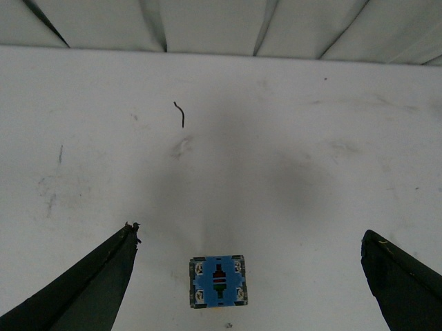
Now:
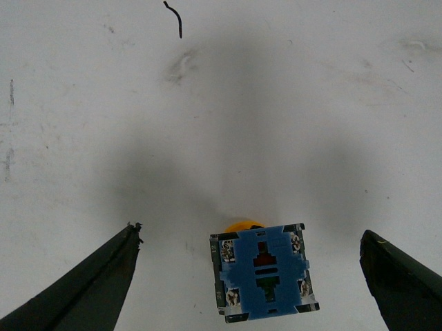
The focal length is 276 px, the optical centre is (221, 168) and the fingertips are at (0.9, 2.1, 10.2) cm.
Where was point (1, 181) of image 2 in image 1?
[43, 216]
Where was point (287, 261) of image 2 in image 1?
[232, 276]
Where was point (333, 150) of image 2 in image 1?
[280, 214]
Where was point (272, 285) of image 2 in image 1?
[222, 289]
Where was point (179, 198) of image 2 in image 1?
[171, 239]
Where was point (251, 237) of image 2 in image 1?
[212, 260]
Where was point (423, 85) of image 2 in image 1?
[344, 173]
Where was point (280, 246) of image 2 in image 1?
[228, 267]
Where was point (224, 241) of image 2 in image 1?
[198, 262]
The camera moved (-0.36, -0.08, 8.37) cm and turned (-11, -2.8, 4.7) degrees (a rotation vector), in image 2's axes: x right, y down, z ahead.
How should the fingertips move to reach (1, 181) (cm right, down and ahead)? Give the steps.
Same point in image 1: (43, 216)
Lens distortion: small
With the camera's turn undone = (43, 216) rotated by (11, 2.8, -4.7) degrees = (67, 175)
Disparity in x = 67 - 1 = 66 px
Pixels from centre = 67 - 221 = -154 px
Depth = (focal length · move right - pixels from centre · move ahead) / disparity = (276 · (-0.36) - (-154) · 8.37) / 66 = (-99.36 - (-1288.98)) / 66 = 1189.62 / 66 = 18.0 cm
Right of the camera ≈ -14.6 cm
Down from the camera ≈ 0.8 cm
Offset = (right, down, depth) - fingertips = (-14.6, 0.8, 18.0) - (0.9, 2.1, 10.2) = (-15.5, -1.3, 7.8) cm
Is that point where the fingertips would close? no
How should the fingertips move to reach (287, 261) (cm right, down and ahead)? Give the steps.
Same point in image 1: (232, 276)
Lens distortion: small
With the camera's turn undone = (232, 276) rotated by (11, 2.8, -4.7) degrees = (251, 217)
Disparity in y = 217 - 261 = -44 px
Pixels from centre = 217 - 168 = 49 px
Depth = (focal length · move down - pixels from centre · move ahead) / disparity = (276 · (-0.08) - 49 · 8.37) / (-44) = (-22.08 - 410.13) / (-44) = -432.21 / (-44) = 9.8 cm
Right of the camera = (x - centre x) · depth / focal length = (287 - 221) · 9.8 / 276 = 2.3 cm
Down from the camera = (y - centre y) · depth / focal length = (261 - 168) · 9.8 / 276 = 3.3 cm
Offset = (right, down, depth) - fingertips = (2.3, 3.3, 9.8) - (0.9, 2.1, 10.2) = (1.4, 1.2, -0.4) cm
Is that point where the fingertips would close? yes
